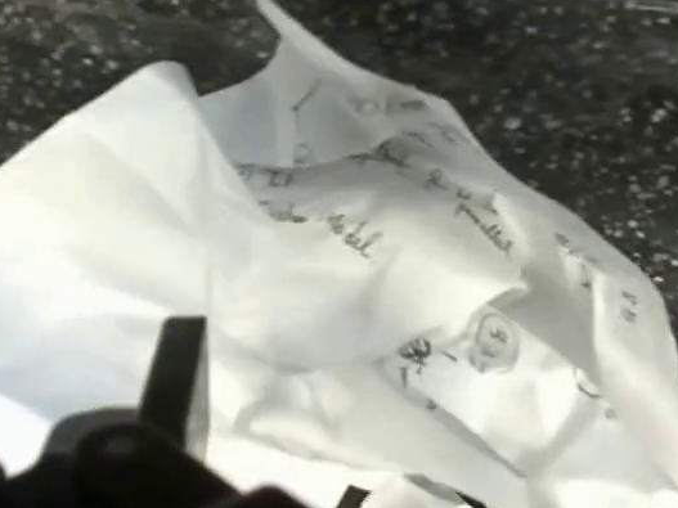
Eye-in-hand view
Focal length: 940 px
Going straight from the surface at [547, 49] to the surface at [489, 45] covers 1.2 cm.
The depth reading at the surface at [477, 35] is 20.2 cm.
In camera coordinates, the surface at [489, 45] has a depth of 20.4 cm.
